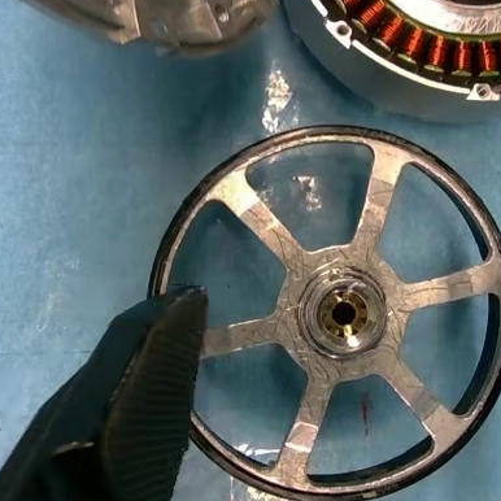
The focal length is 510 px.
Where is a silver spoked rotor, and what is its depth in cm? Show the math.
Position in the image: (343, 308)
Edges: (287, 134), (393, 490)
Apparent size = sqrt((393 - 287)**2 + (490 - 134)**2) = 371 px
Actual size ~ 8.1 cm
Distance from the camera = focal length * actual size / apparent size = 510 * 8.1 / 371 = 11.1 cm
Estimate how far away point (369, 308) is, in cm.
10.9
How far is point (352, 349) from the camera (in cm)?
10.8
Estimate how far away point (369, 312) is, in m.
0.109
